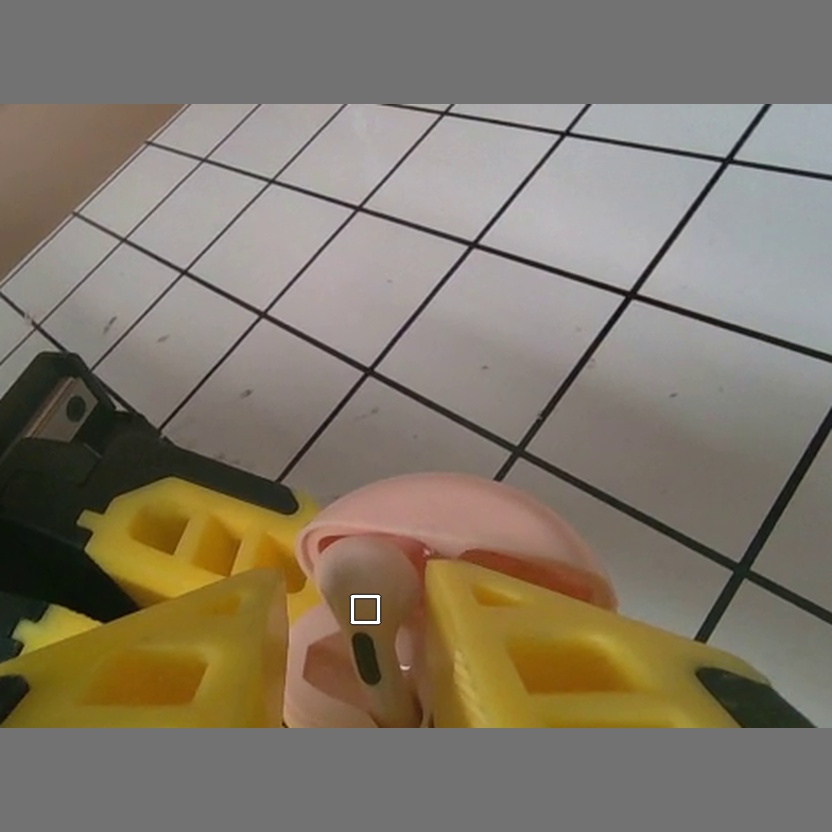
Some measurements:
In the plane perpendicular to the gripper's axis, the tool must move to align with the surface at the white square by 0.002 meters to the right and 0.002 meters down.
